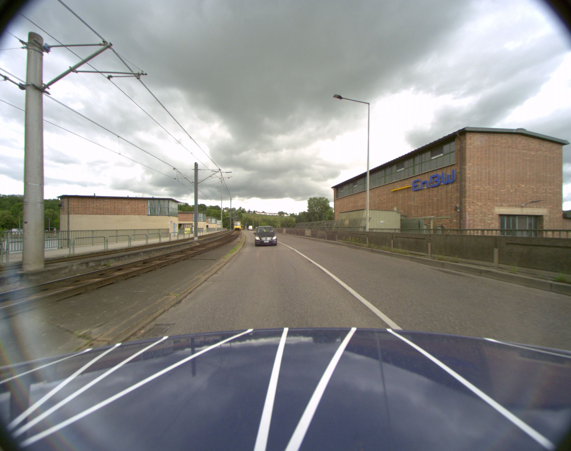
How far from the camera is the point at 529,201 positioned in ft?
55.3

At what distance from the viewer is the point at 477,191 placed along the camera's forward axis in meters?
15.6

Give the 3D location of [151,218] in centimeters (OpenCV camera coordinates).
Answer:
(-1879, -128, 2796)

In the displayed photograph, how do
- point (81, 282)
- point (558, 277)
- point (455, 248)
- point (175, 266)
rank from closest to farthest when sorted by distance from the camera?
point (558, 277) < point (81, 282) < point (455, 248) < point (175, 266)

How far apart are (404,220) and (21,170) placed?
71.3 ft

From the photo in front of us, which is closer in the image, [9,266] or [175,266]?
[175,266]

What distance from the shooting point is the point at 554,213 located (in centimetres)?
1749

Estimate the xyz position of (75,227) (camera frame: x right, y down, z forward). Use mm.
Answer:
(-27313, -49, 25980)

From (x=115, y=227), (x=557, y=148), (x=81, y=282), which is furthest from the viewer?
(x=115, y=227)

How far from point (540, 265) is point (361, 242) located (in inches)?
300

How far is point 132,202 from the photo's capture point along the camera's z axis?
89.9 ft

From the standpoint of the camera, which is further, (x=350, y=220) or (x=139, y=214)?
(x=139, y=214)

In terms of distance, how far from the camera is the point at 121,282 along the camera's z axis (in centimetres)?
521

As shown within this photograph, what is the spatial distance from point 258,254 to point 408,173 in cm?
1833

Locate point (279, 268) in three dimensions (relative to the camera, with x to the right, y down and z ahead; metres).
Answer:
(-0.30, 1.65, 8.11)

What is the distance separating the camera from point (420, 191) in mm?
19308

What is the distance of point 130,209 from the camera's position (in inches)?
1079

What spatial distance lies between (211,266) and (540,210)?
26.6 metres

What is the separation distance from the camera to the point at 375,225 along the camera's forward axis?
57.6 feet

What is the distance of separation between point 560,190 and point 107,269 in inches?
1302

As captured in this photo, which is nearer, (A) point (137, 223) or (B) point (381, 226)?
(B) point (381, 226)

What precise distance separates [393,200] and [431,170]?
5036mm

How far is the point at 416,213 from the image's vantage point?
65.3 ft
